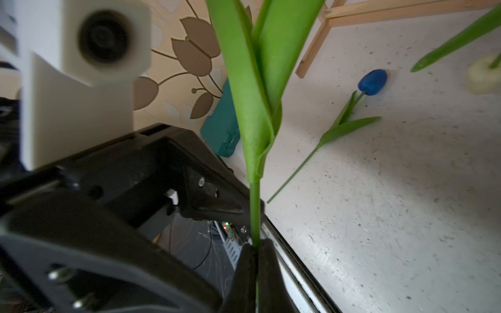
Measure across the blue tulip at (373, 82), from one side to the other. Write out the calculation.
Actual size ≈ 3.3 cm
Edge pixels: (366, 75), (381, 89)
Size in the image = sqrt((381 - 366)^2 + (89 - 75)^2) = 21 px
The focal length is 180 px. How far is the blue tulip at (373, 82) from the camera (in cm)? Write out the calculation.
Distance = focal length * actual size / size in the image = 180 * 3.3 / 21 = 28.3 cm
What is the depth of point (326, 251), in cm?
28.9
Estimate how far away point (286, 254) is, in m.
0.332
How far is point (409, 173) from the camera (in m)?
0.245
